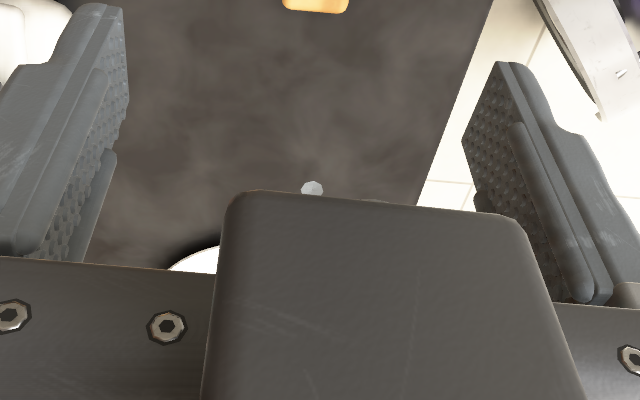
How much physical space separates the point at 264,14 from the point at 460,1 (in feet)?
0.320

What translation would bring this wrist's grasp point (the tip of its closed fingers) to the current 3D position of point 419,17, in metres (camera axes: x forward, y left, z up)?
(0.135, -0.053, 0.060)

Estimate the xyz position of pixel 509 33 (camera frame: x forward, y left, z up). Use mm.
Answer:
(1139, -376, 330)

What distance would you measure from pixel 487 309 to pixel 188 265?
0.369 m

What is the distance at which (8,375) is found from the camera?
0.061m

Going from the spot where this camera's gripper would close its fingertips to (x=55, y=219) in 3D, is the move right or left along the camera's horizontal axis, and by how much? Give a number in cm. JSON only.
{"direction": "left", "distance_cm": 4.5}

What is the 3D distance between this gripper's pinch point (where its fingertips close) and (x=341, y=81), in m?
0.164

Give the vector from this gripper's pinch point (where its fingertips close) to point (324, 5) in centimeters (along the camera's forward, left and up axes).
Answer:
(11.4, -0.5, 5.9)

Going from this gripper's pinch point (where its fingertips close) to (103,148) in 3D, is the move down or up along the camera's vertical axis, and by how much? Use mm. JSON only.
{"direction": "down", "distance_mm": 21}

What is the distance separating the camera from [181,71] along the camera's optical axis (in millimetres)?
307

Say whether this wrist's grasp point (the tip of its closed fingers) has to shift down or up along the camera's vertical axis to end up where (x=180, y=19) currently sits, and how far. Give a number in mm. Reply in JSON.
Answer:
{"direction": "up", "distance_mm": 58}

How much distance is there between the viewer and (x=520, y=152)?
0.127 meters

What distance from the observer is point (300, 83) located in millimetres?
315

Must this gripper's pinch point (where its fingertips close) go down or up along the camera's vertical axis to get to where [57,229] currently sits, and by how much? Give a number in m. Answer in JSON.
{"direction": "down", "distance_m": 0.038}

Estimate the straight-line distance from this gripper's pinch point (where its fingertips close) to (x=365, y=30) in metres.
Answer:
0.152

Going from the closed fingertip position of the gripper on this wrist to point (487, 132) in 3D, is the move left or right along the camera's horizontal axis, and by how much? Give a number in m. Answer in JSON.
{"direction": "right", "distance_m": 0.047}

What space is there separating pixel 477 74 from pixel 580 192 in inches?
45.38

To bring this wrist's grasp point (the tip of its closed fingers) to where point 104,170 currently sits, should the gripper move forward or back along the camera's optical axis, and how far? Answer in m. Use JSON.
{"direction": "back", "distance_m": 0.024}

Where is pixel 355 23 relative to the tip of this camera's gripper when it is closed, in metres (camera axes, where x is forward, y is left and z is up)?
(0.136, -0.021, 0.057)

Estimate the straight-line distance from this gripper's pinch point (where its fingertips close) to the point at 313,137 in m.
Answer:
0.187
